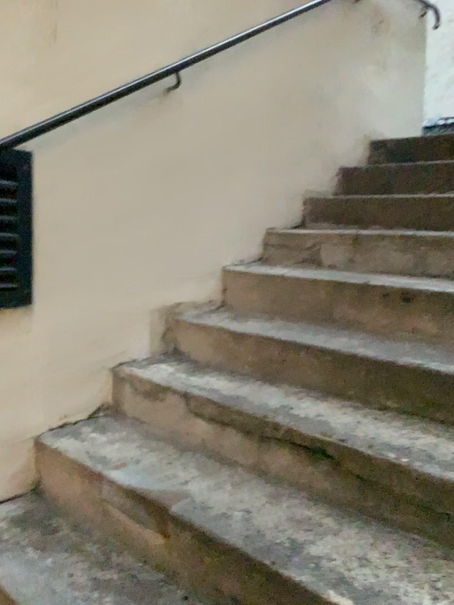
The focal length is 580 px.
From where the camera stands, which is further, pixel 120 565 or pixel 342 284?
pixel 342 284

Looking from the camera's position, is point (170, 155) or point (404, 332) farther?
point (170, 155)

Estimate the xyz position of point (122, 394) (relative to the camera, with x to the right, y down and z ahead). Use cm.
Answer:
(-35, 31, 196)

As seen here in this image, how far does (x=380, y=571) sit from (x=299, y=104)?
225 cm

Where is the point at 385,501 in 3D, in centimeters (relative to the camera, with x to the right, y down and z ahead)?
(35, 44, 130)

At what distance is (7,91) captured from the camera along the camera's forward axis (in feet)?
5.39

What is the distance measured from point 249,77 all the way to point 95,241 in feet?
3.65

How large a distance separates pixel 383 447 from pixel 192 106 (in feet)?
4.97

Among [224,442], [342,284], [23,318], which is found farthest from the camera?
[342,284]

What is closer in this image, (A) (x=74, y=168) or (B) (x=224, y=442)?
(B) (x=224, y=442)

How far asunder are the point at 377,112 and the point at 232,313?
184 cm

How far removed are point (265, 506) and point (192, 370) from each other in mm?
727

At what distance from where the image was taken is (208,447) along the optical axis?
168 cm

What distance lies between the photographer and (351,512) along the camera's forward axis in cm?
134

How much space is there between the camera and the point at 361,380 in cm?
165

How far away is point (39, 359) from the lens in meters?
1.81

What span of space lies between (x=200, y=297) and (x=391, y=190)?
3.62 feet

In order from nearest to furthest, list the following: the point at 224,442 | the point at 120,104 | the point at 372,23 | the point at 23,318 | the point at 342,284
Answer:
the point at 224,442 → the point at 23,318 → the point at 120,104 → the point at 342,284 → the point at 372,23

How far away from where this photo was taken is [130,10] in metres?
1.96

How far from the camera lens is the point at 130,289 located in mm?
2081

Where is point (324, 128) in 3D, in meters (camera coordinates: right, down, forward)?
(0.51, -0.91, 2.98)

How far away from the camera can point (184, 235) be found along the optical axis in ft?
7.47

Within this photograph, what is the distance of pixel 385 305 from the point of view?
6.54 feet
